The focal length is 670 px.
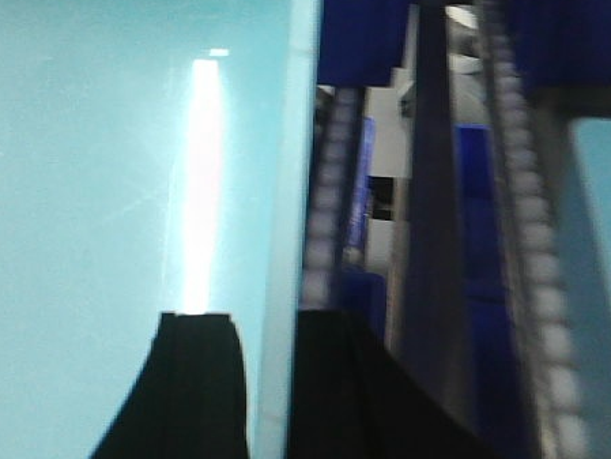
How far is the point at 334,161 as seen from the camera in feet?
2.279

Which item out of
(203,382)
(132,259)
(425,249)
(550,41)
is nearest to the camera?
(203,382)

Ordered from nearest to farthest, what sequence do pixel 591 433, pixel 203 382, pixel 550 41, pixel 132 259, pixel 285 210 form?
pixel 203 382 < pixel 285 210 < pixel 132 259 < pixel 591 433 < pixel 550 41

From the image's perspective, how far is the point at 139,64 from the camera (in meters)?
0.209

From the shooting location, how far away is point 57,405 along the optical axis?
0.197m

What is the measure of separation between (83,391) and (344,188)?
480 mm

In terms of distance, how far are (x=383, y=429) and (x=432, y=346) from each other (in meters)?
0.385

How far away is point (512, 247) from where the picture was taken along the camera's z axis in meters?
0.536

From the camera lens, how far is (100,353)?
0.200 m

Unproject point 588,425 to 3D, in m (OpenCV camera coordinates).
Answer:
(0.163, 0.113, 0.419)

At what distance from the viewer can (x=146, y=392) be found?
0.090m

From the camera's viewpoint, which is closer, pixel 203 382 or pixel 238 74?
pixel 203 382

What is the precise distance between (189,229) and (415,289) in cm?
30.6

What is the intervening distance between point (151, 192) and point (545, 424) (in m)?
0.328

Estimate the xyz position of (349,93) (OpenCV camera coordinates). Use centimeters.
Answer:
(5.0, -15.6, 76.4)

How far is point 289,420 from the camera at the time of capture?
0.088m

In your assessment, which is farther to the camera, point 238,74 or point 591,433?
point 591,433

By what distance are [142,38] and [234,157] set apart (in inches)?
1.94

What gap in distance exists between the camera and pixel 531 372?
18.16 inches

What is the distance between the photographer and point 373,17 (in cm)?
70.6

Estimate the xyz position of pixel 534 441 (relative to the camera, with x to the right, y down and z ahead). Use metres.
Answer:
(0.137, 0.127, 0.434)

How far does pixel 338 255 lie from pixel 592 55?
1.139 ft

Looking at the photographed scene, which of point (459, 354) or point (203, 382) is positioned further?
point (459, 354)
